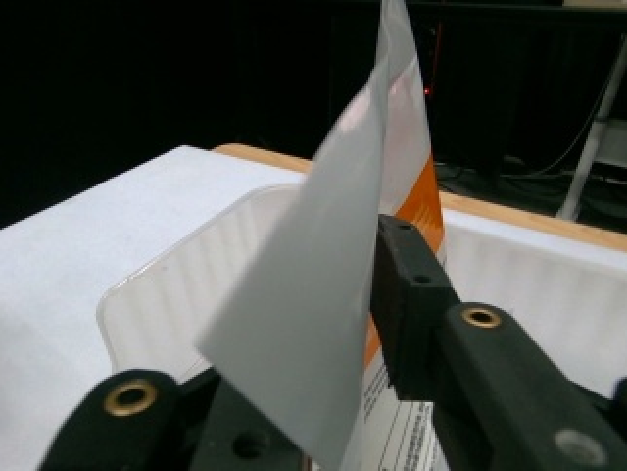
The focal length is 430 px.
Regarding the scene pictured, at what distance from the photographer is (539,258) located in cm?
18.7

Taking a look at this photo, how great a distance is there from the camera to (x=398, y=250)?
8.8 centimetres

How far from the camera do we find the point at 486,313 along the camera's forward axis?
0.237 feet

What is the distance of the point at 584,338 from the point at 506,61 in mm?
1404

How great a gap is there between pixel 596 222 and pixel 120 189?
1.633m

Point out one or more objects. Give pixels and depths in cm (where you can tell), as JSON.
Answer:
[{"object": "container", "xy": [163, 285], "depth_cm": 19.9}, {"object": "packet", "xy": [316, 295]}]

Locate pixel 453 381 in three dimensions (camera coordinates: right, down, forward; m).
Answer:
(0.023, 0.024, 0.070)

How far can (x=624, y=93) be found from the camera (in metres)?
1.304

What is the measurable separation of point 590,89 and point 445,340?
1879mm

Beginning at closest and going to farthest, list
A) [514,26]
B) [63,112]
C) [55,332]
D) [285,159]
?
[55,332] < [285,159] < [514,26] < [63,112]

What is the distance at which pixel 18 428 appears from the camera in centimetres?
22.8

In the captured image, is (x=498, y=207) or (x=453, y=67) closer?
(x=498, y=207)

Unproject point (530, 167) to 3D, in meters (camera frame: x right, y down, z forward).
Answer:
(0.939, -0.293, 1.830)

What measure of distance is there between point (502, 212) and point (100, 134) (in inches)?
40.19

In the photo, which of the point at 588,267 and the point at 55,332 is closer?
the point at 588,267

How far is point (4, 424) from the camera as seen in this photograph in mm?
229

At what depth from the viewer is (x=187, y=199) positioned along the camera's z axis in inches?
16.72

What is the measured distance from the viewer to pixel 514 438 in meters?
0.048
